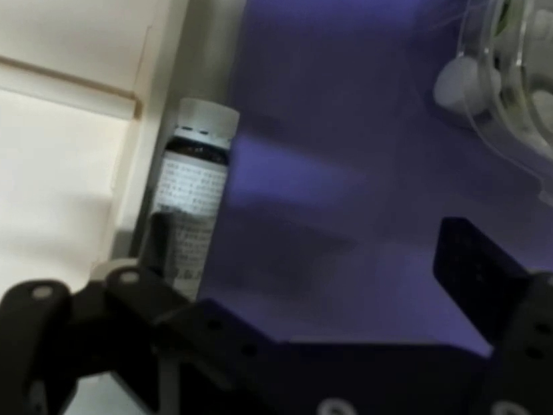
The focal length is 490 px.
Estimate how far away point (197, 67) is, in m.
0.183
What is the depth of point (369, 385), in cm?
8.4
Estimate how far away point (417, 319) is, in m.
0.222
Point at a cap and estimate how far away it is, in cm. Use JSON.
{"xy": [207, 123], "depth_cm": 16.7}
